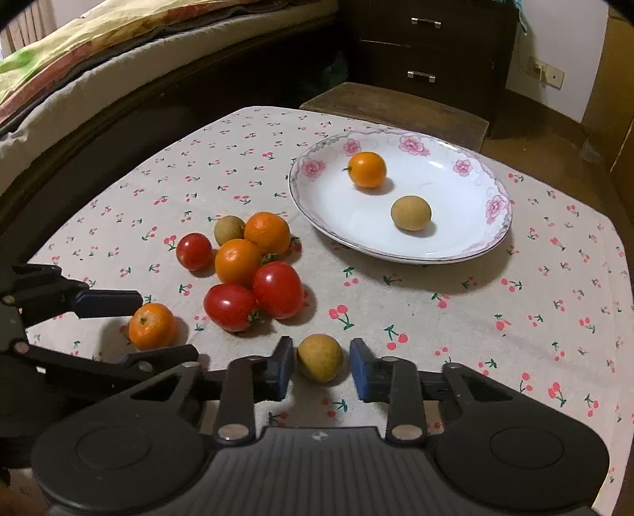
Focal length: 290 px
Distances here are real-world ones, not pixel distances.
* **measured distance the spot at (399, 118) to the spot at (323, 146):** 186 millimeters.
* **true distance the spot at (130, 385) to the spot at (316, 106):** 439 millimeters.
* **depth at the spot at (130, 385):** 105 millimeters.
